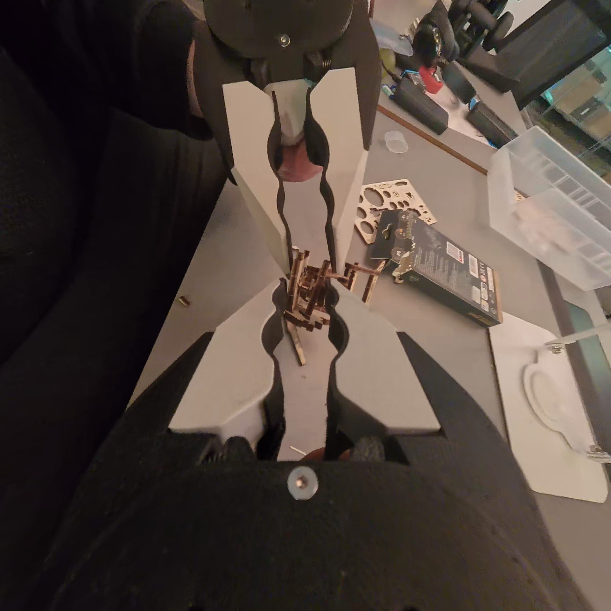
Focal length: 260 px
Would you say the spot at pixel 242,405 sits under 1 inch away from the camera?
no
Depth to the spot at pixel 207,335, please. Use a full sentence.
The distance between the lens and the spot at pixel 207,335 is 3.6 inches.
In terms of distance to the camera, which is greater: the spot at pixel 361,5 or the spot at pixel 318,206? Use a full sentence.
When the spot at pixel 361,5 and the spot at pixel 318,206 are compared by camera distance, the farther is the spot at pixel 318,206.
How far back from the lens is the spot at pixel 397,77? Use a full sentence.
The distance from the camera to the spot at pixel 397,77 is 20.6 inches.
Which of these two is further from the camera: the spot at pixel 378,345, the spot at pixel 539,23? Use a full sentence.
Of the spot at pixel 378,345 and the spot at pixel 539,23, the one with the larger depth is the spot at pixel 539,23.
